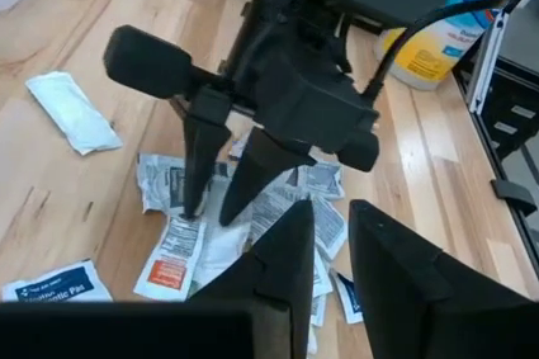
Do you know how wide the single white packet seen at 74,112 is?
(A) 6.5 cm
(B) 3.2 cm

B

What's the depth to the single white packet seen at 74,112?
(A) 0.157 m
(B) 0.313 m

B

